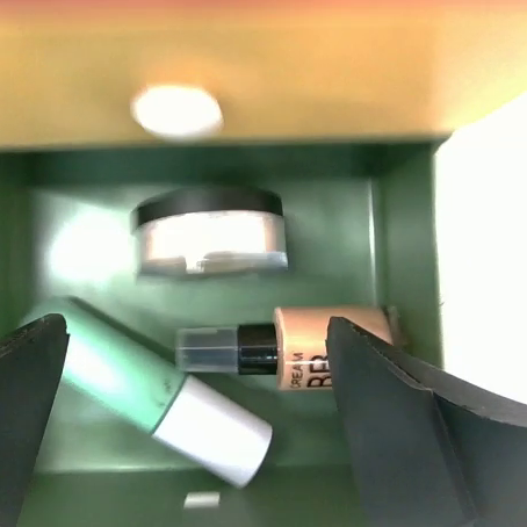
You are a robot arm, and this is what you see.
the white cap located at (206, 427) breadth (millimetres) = 29
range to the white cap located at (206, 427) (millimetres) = 191
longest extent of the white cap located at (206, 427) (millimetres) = 45
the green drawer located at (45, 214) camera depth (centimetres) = 22
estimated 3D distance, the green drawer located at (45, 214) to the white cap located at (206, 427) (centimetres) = 13
